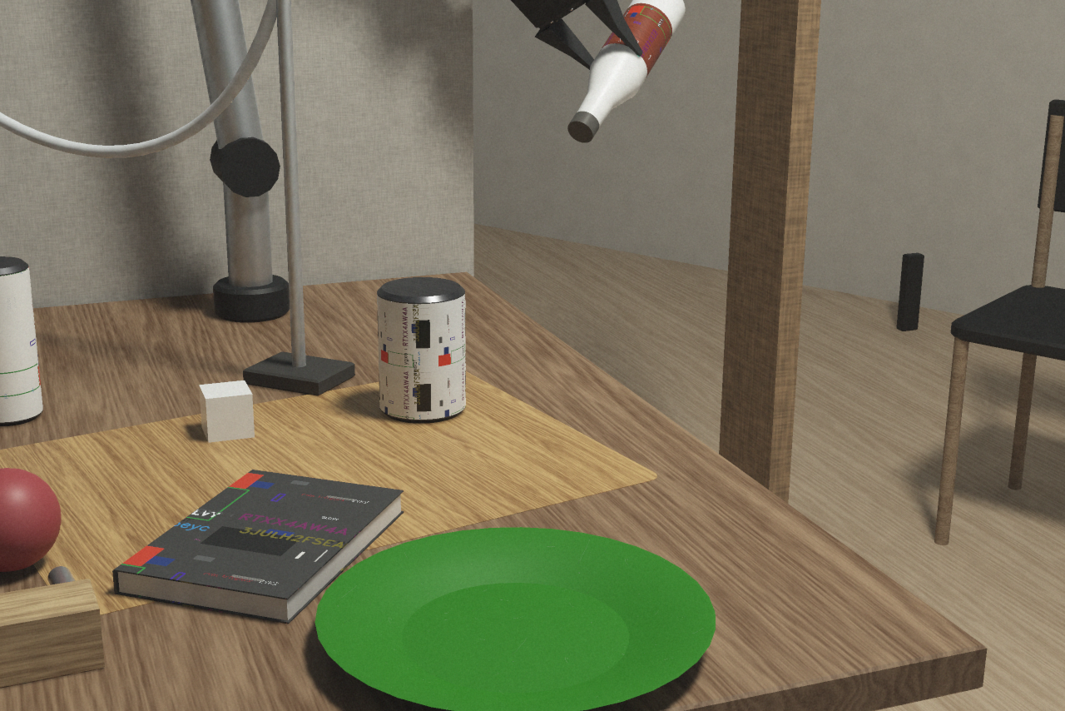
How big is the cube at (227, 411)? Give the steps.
True size ≈ 4.8 cm
Edges: (224, 382), (230, 440)
Size in the image = sqrt((230 - 224)^2 + (440 - 382)^2) = 58 px
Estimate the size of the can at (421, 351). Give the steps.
True size ≈ 12.3 cm
Edges: (420, 277), (423, 423)
Size in the image = sqrt((423 - 420)^2 + (423 - 277)^2) = 146 px
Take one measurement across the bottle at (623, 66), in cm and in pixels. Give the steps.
True size ≈ 5.8 cm
Edges: (599, 52), (644, 79)
Size in the image = sqrt((644 - 599)^2 + (79 - 52)^2) = 52 px
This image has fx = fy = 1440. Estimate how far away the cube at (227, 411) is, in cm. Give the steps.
Distance = focal length * true size / size in the image = 1440 * 4.8 / 58 = 119.2 cm
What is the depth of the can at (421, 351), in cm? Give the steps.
Distance = focal length * true size / size in the image = 1440 * 12.3 / 146 = 121.3 cm
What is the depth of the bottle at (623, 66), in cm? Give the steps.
Distance = focal length * true size / size in the image = 1440 * 5.8 / 52 = 160.6 cm
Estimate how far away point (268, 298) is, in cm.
149.2
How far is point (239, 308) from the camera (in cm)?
148.8
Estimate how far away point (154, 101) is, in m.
1.536
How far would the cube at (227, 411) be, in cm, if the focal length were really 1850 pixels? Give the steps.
Distance = focal length * true size / size in the image = 1850 * 4.8 / 58 = 153.1 cm
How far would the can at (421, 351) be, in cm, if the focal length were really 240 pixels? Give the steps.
Distance = focal length * true size / size in the image = 240 * 12.3 / 146 = 20.2 cm
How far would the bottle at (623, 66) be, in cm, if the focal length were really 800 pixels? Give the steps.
Distance = focal length * true size / size in the image = 800 * 5.8 / 52 = 89.2 cm
